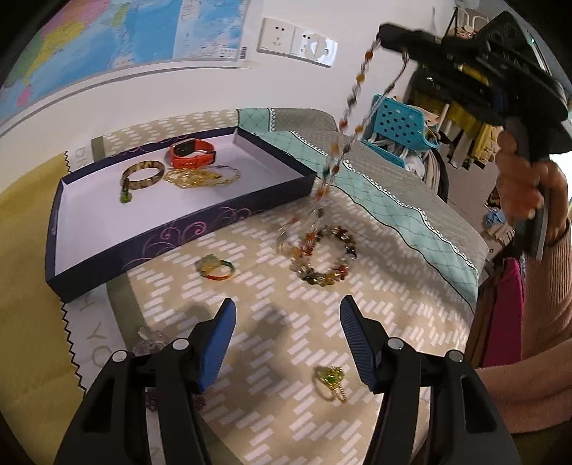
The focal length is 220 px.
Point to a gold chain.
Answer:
(200,177)

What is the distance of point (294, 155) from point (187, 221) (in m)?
0.24

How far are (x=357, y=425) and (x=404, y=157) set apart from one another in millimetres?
902

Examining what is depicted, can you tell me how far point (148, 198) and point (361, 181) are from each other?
12.13 inches

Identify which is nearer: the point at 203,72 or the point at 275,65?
the point at 203,72

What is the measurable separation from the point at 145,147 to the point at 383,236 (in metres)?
0.34

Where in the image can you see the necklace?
[343, 132]

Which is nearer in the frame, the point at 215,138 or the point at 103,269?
the point at 103,269

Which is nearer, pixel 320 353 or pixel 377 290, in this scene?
pixel 320 353

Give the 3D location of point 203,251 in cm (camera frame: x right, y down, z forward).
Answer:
(-7.1, 0.4, 17.9)

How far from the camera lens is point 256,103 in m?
0.41

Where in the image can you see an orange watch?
[191, 154]

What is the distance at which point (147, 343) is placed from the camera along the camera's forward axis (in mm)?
114

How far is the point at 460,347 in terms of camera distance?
15.3 centimetres

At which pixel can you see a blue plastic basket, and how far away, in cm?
(400, 125), 67.6 cm

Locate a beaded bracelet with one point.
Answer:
(329, 258)

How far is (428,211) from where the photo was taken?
1.056ft

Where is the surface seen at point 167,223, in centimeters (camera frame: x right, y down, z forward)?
(-9.2, -1.8, 15.2)

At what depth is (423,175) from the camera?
2.991ft

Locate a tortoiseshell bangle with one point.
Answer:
(143, 175)

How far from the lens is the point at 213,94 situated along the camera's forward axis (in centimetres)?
33.5

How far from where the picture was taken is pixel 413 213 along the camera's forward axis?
11.35 inches

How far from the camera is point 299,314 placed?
0.16 metres
